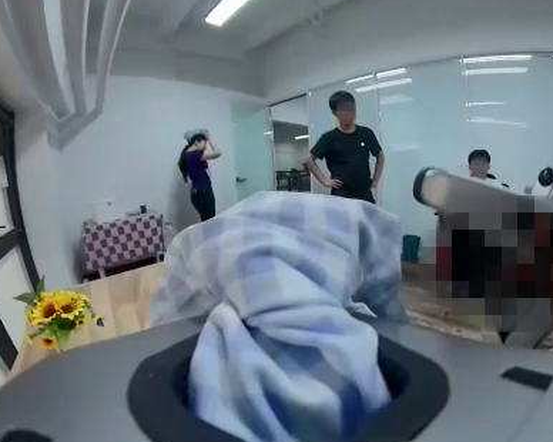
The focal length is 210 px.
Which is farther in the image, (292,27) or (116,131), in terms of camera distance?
(292,27)

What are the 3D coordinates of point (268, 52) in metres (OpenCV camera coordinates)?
(-0.164, -2.928, 3.120)

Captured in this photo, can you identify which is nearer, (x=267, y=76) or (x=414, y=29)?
(x=414, y=29)

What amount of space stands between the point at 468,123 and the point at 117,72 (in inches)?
167.41

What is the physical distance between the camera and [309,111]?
305.0cm

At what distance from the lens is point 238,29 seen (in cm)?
254.1

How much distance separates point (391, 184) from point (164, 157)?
3.047 m

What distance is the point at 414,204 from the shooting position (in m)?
2.424

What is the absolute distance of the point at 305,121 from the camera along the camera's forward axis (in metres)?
3.462

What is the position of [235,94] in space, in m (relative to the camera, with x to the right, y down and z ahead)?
(-0.684, -2.065, 3.177)

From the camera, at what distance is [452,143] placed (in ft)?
6.268

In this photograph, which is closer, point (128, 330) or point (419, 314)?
point (128, 330)

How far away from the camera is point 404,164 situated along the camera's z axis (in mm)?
2383

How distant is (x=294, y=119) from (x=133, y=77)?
2.595 metres

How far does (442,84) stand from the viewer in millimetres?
1769

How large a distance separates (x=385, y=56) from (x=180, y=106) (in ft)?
9.200

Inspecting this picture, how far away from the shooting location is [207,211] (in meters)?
2.464
